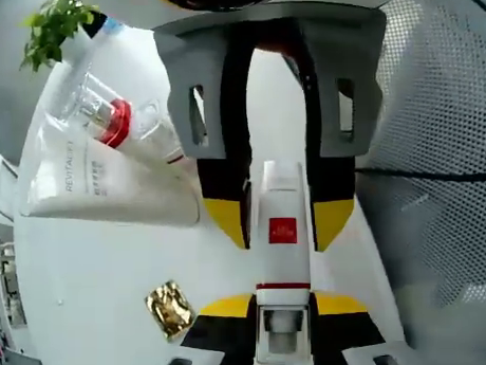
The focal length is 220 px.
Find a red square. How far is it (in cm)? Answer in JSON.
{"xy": [283, 227], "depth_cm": 12.4}
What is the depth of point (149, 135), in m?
0.12
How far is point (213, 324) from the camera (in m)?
0.07
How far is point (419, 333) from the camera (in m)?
0.15
